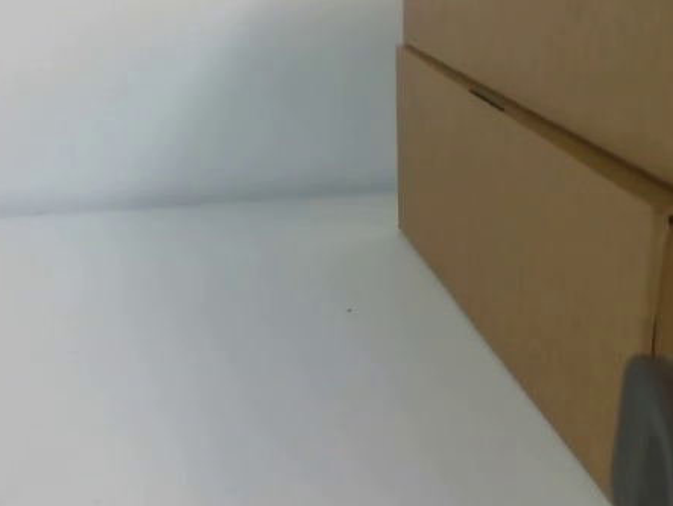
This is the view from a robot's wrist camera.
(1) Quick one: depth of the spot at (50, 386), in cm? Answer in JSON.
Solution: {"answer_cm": 45.4}
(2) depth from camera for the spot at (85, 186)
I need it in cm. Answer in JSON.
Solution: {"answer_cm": 68.0}
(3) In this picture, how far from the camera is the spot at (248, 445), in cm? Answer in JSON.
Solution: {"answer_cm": 40.6}
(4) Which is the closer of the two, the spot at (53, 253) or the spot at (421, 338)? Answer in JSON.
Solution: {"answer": "spot at (421, 338)"}
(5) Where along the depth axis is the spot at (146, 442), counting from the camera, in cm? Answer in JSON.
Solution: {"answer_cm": 41.0}
